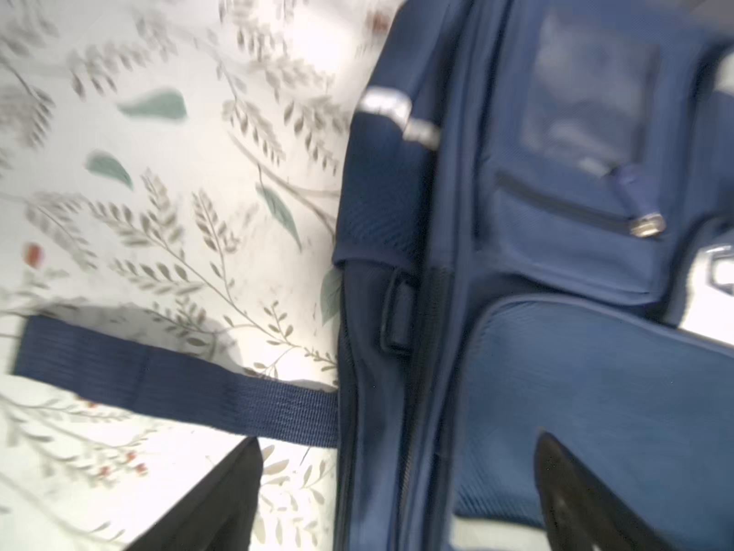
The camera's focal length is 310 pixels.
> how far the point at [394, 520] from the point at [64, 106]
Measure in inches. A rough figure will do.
about 9 inches
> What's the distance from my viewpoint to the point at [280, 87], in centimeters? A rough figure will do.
about 19 centimeters
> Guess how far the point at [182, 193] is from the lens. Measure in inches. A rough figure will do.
about 7 inches
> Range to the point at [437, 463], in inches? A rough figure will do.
about 5 inches
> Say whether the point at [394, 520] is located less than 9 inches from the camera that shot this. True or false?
true
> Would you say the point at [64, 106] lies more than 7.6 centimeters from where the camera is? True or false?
true
